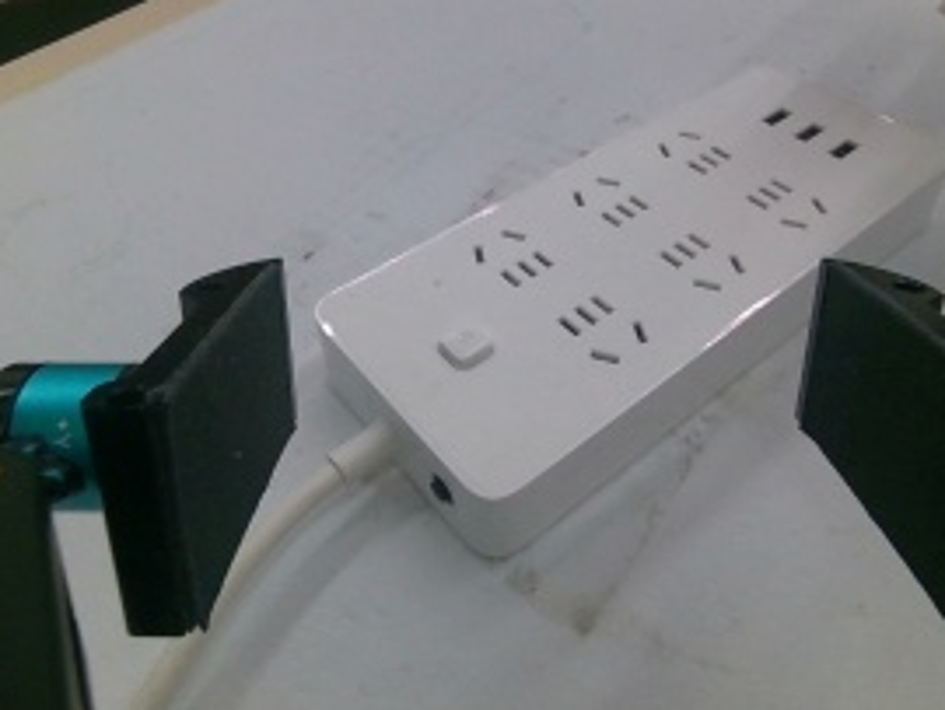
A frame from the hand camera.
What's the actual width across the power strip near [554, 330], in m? Best guess: 0.090 metres.
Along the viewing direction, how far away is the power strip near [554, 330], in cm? 21.2 centimetres or so.
